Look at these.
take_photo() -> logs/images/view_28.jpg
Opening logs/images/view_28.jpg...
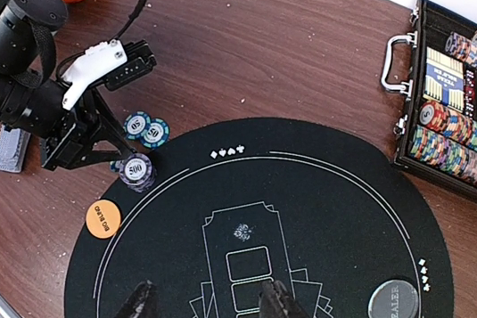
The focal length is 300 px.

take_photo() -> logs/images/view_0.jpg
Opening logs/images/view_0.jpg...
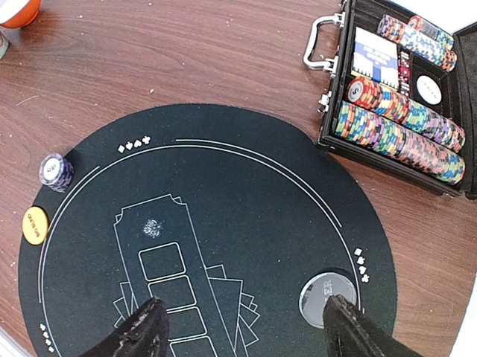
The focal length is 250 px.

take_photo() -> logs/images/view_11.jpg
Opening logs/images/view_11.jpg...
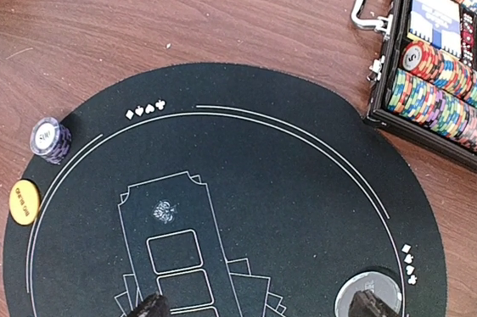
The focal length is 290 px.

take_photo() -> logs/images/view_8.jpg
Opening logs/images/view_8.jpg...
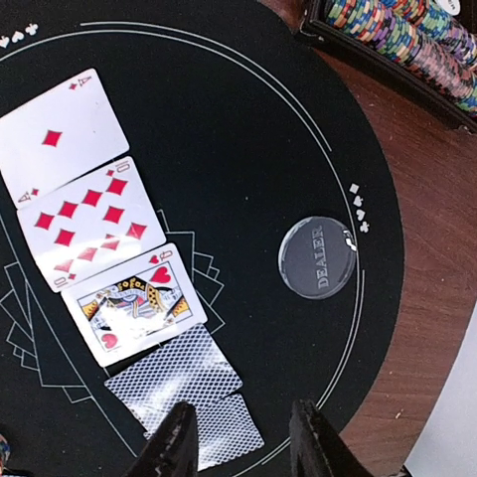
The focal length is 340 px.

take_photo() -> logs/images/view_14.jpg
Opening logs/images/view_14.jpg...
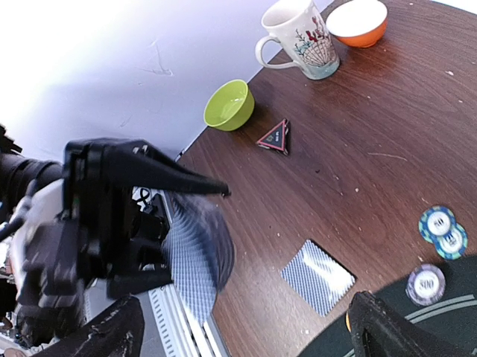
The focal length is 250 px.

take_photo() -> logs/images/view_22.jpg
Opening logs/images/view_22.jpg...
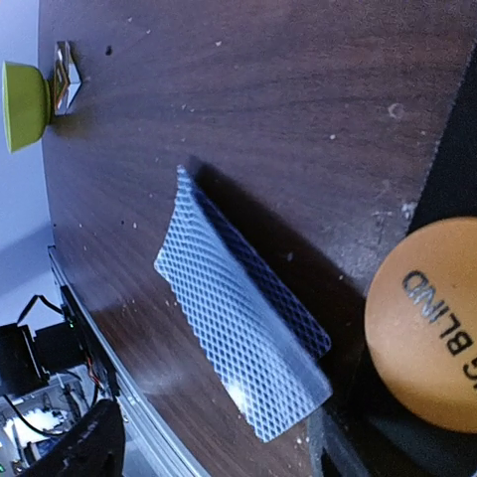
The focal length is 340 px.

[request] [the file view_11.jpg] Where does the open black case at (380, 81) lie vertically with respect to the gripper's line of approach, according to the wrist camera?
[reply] Move 54 mm up.
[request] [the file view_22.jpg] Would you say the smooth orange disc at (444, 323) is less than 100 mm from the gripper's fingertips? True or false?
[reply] True.
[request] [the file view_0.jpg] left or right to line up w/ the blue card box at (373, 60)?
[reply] That's right.
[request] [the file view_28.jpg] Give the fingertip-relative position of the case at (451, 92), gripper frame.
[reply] 329 mm to the right, 15 mm up and 245 mm forward, relative to the hand.
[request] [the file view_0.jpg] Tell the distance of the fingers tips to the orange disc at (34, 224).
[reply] It's 305 mm.
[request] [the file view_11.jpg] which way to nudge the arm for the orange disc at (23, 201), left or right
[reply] Should be left.
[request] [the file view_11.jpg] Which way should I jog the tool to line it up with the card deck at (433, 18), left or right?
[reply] Looks like right.
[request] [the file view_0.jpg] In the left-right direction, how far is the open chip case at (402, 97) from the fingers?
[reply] It's 184 mm to the right.
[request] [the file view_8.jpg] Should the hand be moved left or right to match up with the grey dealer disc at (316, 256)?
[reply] right
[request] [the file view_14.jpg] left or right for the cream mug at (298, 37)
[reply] Right, no doubt.
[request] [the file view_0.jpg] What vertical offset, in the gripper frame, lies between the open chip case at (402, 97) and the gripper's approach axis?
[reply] Offset is 74 mm up.
